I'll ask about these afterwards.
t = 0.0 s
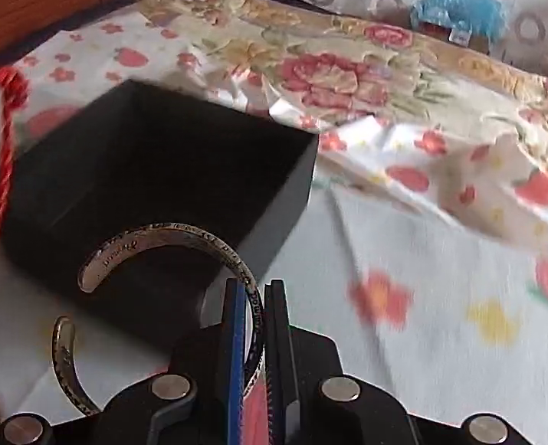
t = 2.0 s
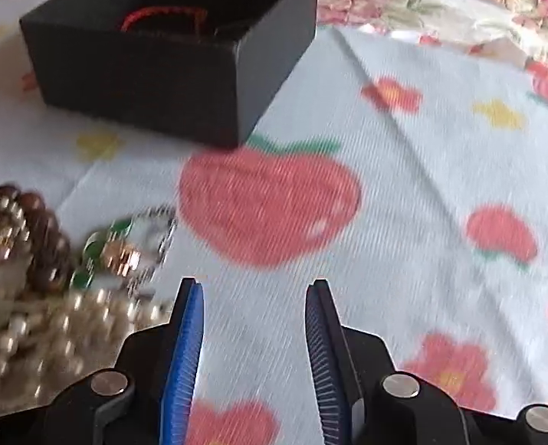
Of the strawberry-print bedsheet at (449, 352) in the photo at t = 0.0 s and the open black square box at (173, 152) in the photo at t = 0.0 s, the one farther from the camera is the open black square box.
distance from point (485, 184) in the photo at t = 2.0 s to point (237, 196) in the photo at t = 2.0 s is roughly 12 centimeters
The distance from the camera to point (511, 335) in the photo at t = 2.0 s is 16 centimeters.
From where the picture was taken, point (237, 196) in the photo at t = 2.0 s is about 20 centimeters away.
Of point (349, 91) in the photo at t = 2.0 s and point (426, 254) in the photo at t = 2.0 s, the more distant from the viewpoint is point (349, 91) in the photo at t = 2.0 s.
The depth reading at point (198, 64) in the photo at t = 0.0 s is 100 centimeters.
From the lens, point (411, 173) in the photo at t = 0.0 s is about 78 centimeters away.
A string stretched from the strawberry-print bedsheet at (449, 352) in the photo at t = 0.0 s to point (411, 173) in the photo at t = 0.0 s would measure 60 centimeters.
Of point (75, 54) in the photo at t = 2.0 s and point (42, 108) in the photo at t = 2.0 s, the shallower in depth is point (75, 54) in the photo at t = 2.0 s.
